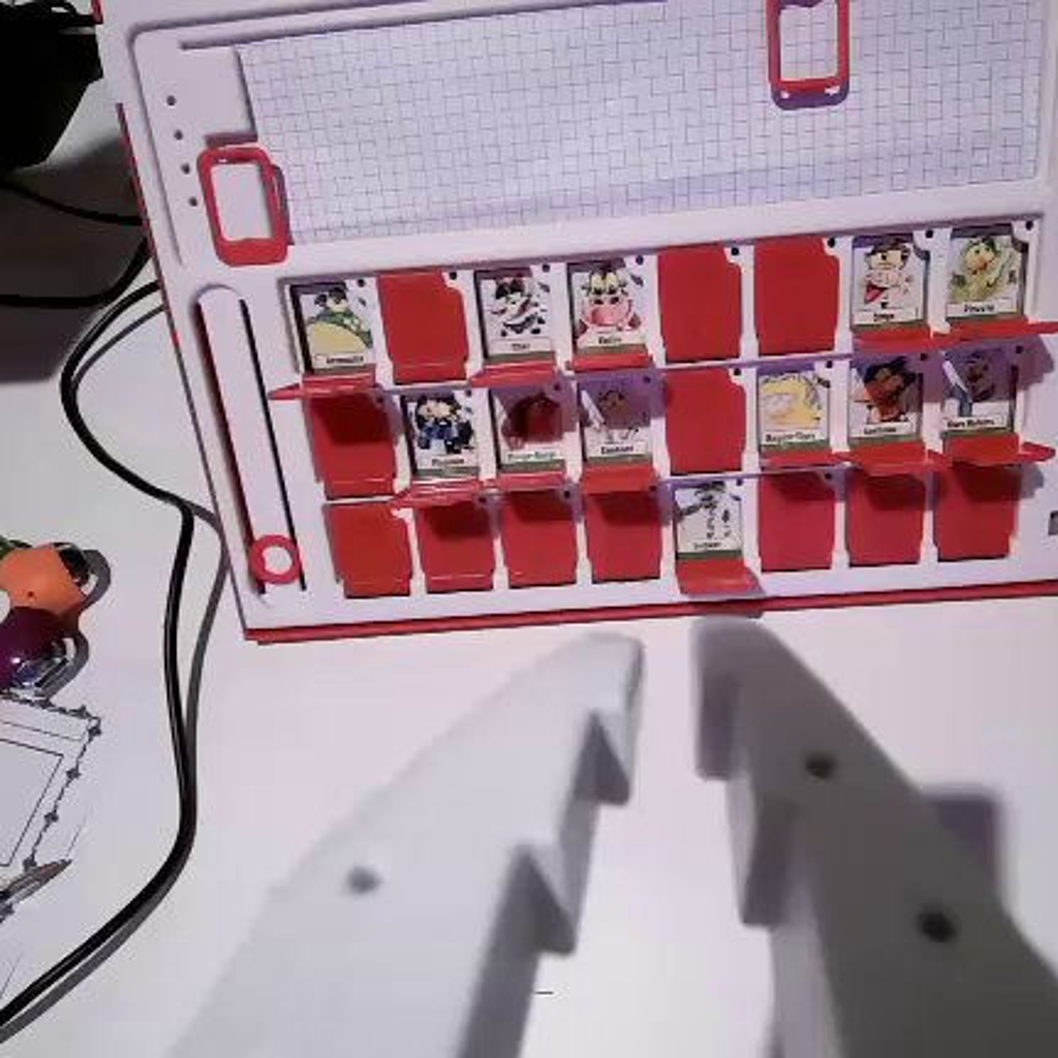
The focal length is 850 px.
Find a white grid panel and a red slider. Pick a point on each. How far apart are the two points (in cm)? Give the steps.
White grid panel: at (541, 114), depth ≈ 26.5 cm
Red slider: at (806, 52), depth ≈ 25.8 cm
Difference in the image plane ≈ 8.2 cm
Depth difference = 26.5 − 25.8 = 0.7 cm
Distance = √(difference in the image plane² + depth difference²) = √(8.2² + 0.7²) = 8.2 cm
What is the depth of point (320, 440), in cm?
29.9
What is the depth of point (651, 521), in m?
0.307
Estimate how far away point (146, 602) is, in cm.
34.4
